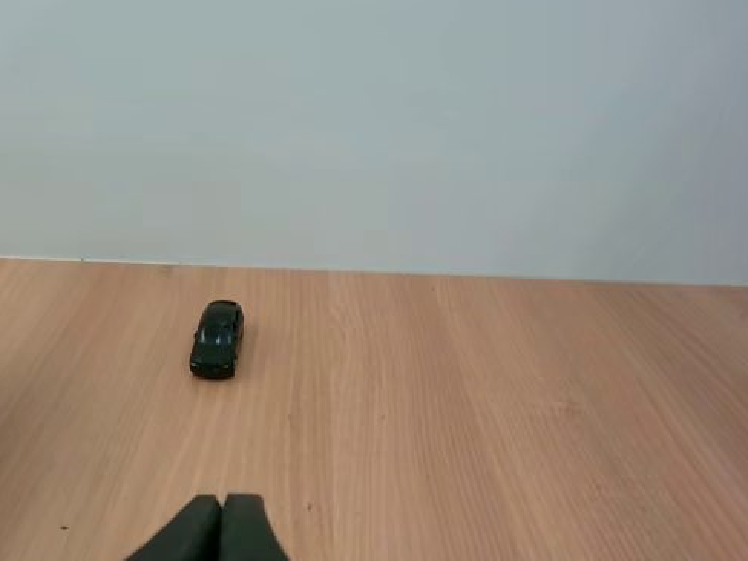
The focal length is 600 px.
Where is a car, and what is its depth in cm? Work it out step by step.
Location: (223, 322)
Edges: (194, 334), (239, 344)
Size in the image = sqrt((239 - 194)**2 + (344 - 334)**2) = 46 px
True size ~ 2.9 cm
Distance from the camera = focal length * true size / size in the image = 600 * 2.9 / 46 = 37.8 cm
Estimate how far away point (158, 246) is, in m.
0.478
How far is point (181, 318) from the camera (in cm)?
42.0
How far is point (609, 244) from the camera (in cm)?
46.6
